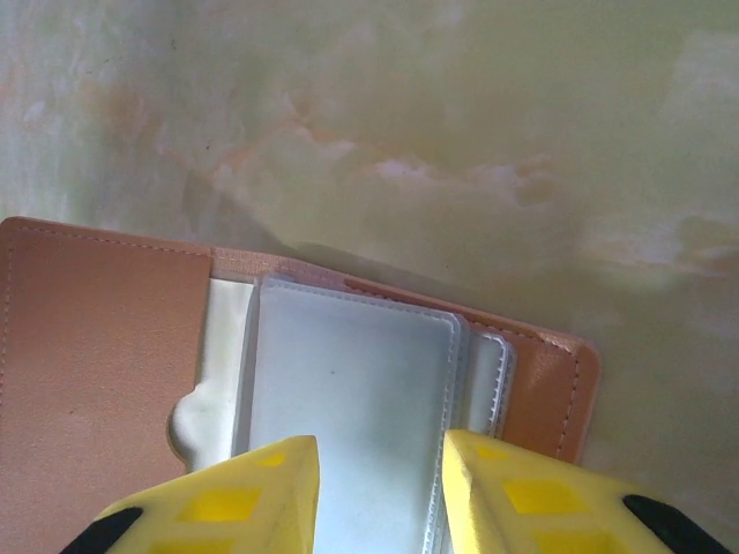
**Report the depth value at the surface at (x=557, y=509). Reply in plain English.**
Somewhere near 2.6 inches.

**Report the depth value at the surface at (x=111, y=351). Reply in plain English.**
Somewhere near 4.8 inches.

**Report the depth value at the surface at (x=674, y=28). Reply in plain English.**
Somewhere near 2.9 inches.

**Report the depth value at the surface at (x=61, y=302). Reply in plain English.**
Somewhere near 4.7 inches.

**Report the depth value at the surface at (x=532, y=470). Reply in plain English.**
Somewhere near 2.8 inches.

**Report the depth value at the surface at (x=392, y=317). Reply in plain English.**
Somewhere near 3.8 inches.

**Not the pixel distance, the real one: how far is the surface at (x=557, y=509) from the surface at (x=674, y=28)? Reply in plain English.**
They're about 3.1 inches apart.

